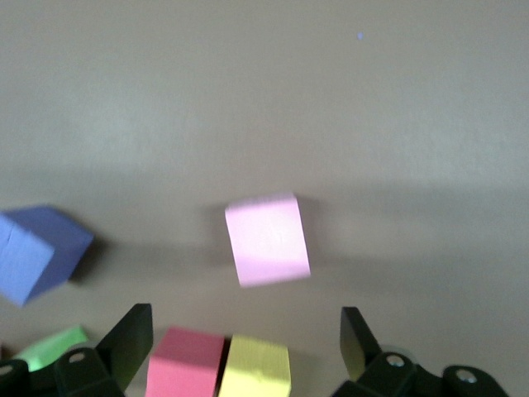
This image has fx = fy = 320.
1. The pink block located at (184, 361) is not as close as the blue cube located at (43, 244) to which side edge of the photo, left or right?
Left.
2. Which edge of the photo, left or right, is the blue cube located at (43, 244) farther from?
Right.
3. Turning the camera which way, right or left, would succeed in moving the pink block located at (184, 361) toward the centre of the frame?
Left.
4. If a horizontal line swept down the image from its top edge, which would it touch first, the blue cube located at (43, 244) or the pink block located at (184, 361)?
The blue cube.
